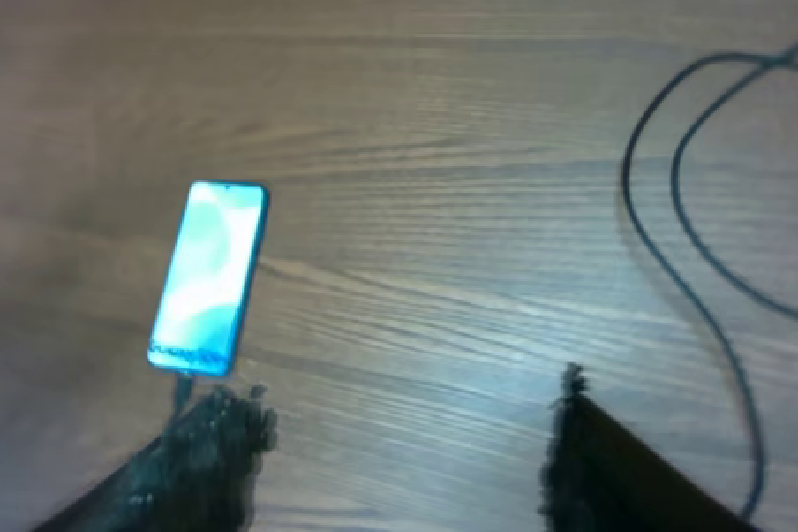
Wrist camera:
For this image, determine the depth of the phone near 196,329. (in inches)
18.2 in.
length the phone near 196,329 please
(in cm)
16.0 cm.
